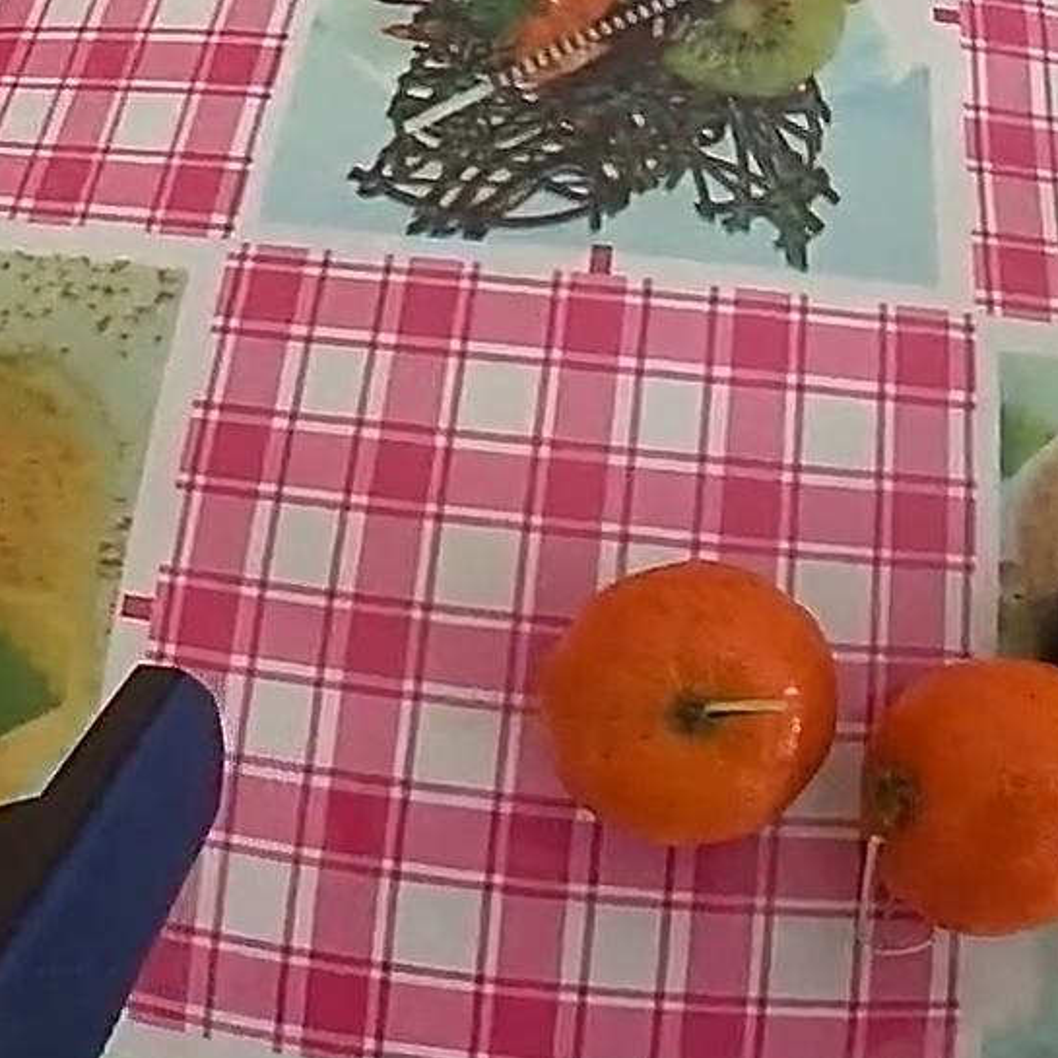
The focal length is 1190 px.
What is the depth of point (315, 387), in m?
0.179
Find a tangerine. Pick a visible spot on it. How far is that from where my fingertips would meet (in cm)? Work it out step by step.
Where the fingertips would meet: at (656, 667), depth ~ 13.1 cm
Tangerine: at (690, 690), depth ~ 13.7 cm
Ahead = object depth - fingertip depth = 13.7 - 13.1 = 0.6 cm
Right of the fingertips ~ 0.4 cm
Down from the fingertips ~ 0.5 cm
Distance = sqrt(ahead**2 + right**2 + down**2) = sqrt(0.6**2 + 0.4**2 + 0.5**2) = 0.9 cm
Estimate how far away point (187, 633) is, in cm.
16.3
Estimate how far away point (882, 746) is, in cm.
14.2
